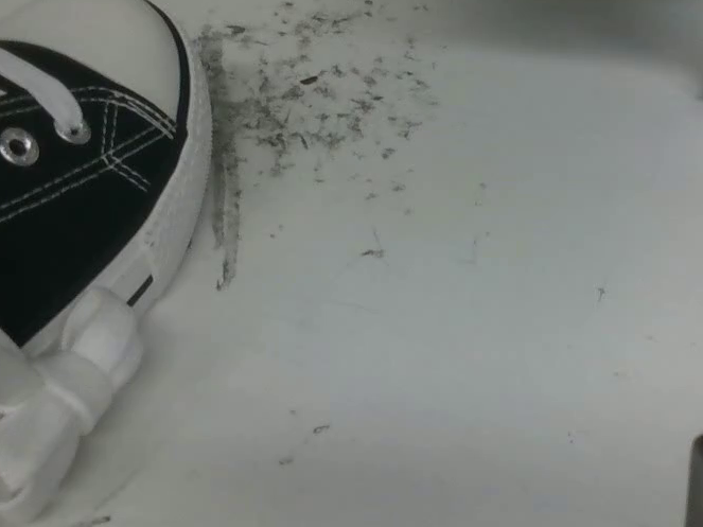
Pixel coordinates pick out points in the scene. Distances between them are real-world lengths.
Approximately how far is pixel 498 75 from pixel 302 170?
3.84 inches

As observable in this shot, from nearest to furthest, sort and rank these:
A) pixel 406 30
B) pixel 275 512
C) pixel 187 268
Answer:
pixel 275 512 < pixel 187 268 < pixel 406 30

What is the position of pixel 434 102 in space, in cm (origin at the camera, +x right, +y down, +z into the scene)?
(3.4, -6.7, 40.0)

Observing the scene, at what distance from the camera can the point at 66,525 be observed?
27.6cm

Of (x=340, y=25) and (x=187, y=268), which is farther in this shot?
(x=340, y=25)

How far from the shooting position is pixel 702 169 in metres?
0.35

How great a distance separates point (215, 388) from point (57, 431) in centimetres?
5.6

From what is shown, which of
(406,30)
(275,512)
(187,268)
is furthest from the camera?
(406,30)

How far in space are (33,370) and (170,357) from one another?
0.06 m

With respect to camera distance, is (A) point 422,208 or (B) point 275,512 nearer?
(B) point 275,512

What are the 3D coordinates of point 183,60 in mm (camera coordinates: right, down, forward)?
(-59, -72, 354)

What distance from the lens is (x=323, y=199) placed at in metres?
0.36

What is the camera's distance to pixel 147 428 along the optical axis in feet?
0.97

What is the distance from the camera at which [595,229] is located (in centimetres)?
33.7

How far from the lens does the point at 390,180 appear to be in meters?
0.37

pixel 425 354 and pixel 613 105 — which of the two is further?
pixel 613 105

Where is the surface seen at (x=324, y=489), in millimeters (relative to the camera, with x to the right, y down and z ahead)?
(-7, 64, 273)

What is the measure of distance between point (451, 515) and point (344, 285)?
0.10 meters

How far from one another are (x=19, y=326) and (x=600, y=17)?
0.945 ft

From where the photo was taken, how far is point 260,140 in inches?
15.52

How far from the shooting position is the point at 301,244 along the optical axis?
1.143ft

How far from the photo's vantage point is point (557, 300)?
1.033ft
